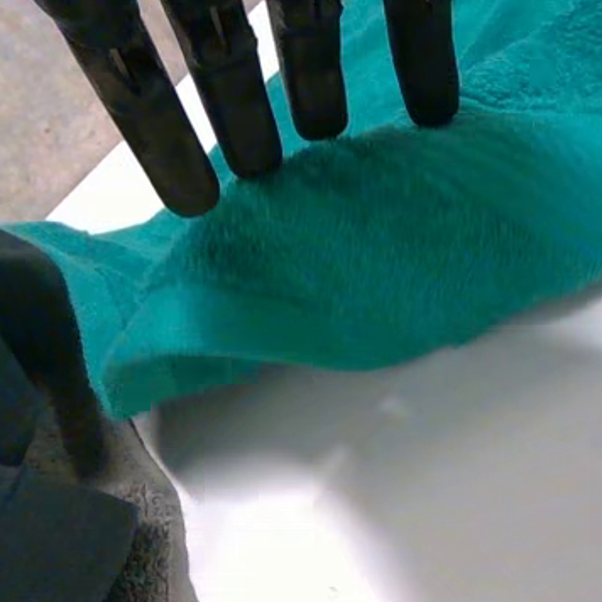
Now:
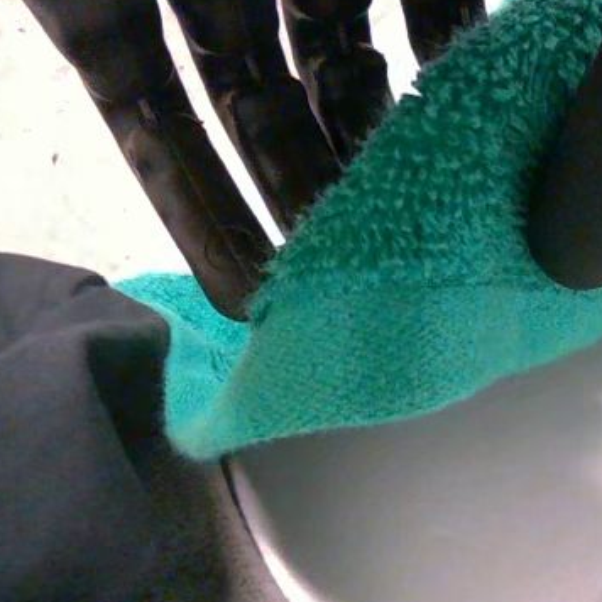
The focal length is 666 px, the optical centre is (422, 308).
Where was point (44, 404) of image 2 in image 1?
out of view
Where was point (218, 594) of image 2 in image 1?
[101, 464]
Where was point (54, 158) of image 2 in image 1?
out of view
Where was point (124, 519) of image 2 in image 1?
[5, 385]
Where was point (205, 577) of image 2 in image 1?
[89, 454]
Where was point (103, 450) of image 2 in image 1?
out of view
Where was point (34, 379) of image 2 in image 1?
out of view
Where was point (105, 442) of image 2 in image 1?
out of view
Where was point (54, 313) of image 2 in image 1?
out of view
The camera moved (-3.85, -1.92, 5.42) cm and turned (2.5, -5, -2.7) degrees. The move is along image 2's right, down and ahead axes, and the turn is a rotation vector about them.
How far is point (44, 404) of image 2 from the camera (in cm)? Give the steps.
Match in image 1: out of view, so can't triangulate
Estimated depth ≈ 13.3 cm
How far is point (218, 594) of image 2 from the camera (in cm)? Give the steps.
Match in image 1: (101, 464)
Lens distortion: small
Without the rotation = (101, 464) rotated by (-2.5, 5, 2.7) degrees = (160, 475)
Shift in y = 475 - 594 = -119 px
Pixels from centre = 475 - 308 = 167 px
Depth = (focal length · move down - pixels from centre · move ahead) / shift = (666 · (-1.92) - 167 · 5.42) / (-119) = (-1278.72 - 905.14) / (-119) = -2183.86 / (-119) = 18.4 cm
